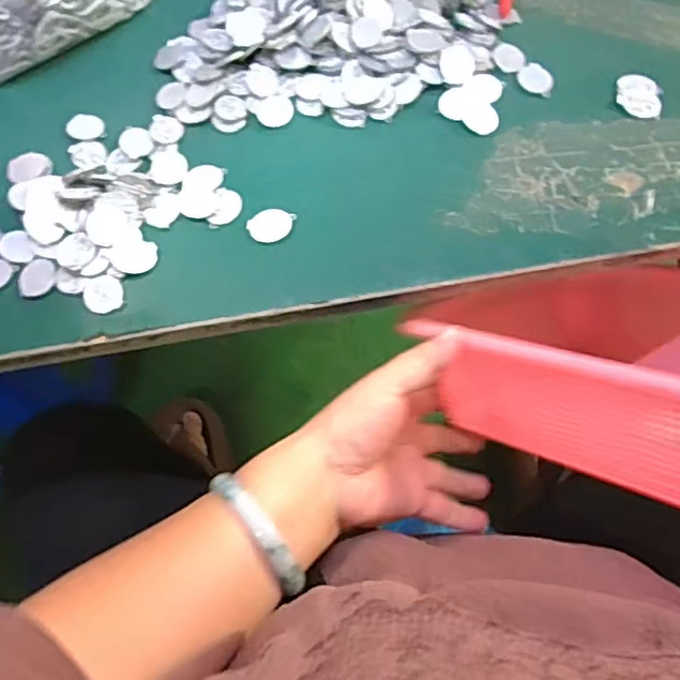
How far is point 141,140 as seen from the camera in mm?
416

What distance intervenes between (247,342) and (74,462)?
509 mm

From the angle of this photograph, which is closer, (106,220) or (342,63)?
(106,220)

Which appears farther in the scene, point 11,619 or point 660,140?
point 660,140

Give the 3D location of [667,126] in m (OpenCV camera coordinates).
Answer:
(0.212, -0.138, 0.409)

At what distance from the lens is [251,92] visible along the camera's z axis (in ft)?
1.41

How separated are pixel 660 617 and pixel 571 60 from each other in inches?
14.10

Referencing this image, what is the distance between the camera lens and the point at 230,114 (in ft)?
1.39

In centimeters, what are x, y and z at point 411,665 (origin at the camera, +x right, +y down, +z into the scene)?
(1.9, 8.4, 17.4)

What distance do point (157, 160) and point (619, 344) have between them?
0.37 meters

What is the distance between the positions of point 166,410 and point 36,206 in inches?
27.93

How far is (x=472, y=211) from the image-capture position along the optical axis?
392mm

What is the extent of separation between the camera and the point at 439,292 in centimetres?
38.1

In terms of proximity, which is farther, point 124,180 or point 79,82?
point 79,82

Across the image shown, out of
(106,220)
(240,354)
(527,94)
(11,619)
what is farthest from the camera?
(240,354)

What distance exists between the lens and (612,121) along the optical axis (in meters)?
0.41

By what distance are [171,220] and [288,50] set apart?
0.15m

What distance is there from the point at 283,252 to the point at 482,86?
0.18 metres

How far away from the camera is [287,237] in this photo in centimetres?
38.8

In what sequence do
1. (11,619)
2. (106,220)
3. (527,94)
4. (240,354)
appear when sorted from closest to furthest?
(11,619) → (106,220) → (527,94) → (240,354)

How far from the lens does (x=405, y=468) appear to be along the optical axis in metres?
0.38

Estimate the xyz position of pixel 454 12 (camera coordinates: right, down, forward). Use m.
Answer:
(0.082, -0.234, 0.443)

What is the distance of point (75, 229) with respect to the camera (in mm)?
382
